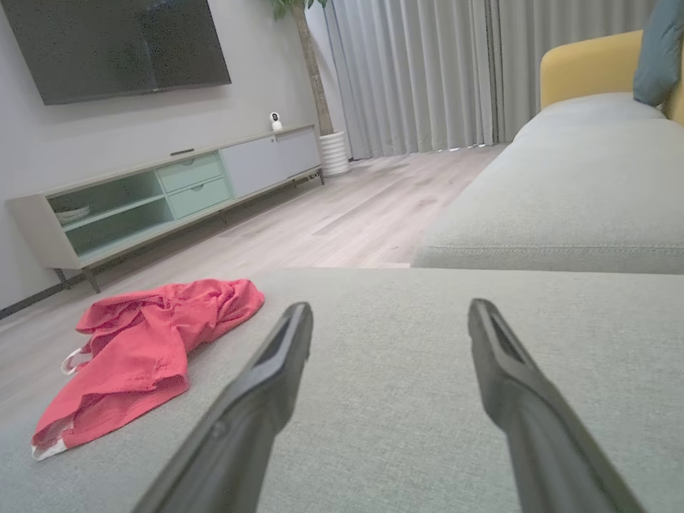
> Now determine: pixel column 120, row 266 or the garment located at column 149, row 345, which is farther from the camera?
pixel column 120, row 266
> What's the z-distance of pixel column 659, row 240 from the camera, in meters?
0.478 m
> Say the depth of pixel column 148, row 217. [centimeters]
232.1 cm
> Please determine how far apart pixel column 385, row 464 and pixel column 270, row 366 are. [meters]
0.176 m
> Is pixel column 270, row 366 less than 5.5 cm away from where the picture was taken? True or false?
false
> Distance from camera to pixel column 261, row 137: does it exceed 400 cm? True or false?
false
